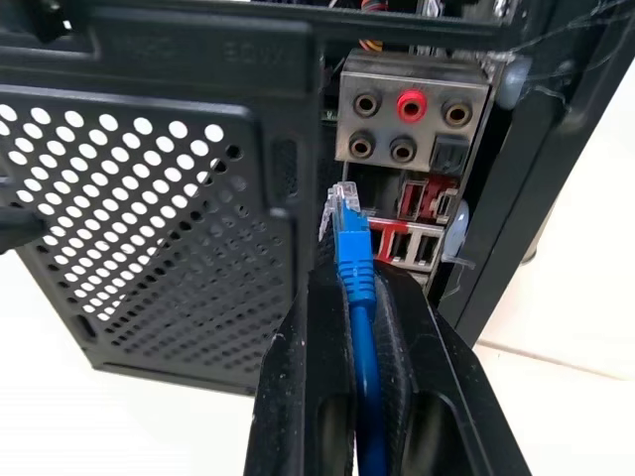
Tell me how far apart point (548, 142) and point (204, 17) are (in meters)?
0.085

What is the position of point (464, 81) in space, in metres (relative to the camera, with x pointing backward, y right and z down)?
(-0.090, 0.035, -0.036)

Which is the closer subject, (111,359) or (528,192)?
(528,192)

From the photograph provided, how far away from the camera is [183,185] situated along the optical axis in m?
0.119

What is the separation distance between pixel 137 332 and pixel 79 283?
0.114 feet

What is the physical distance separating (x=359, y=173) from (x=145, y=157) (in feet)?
0.210

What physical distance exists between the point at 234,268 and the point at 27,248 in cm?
8.3

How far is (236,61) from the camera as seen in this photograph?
0.304ft

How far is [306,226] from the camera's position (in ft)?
0.406

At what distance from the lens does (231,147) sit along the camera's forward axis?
0.358 feet

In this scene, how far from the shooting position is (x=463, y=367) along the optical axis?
0.201 feet

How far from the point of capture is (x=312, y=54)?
3.54 inches

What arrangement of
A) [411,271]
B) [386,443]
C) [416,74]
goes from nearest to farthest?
[386,443] → [416,74] → [411,271]

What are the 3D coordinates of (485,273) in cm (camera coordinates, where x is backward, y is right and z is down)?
(-12.1, 5.3, 1.1)

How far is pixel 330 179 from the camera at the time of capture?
11.9 cm

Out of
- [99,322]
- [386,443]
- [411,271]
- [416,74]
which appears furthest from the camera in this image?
[99,322]

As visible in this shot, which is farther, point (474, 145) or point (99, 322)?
point (99, 322)

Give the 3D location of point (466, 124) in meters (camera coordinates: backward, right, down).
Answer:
(-0.094, 0.037, -0.027)

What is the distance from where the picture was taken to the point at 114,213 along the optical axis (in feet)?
0.428

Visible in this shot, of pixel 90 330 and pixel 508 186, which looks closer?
pixel 508 186

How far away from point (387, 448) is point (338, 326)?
2.1 centimetres

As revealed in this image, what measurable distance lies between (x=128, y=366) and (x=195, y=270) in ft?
0.309

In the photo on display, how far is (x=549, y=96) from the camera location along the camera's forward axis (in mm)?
86
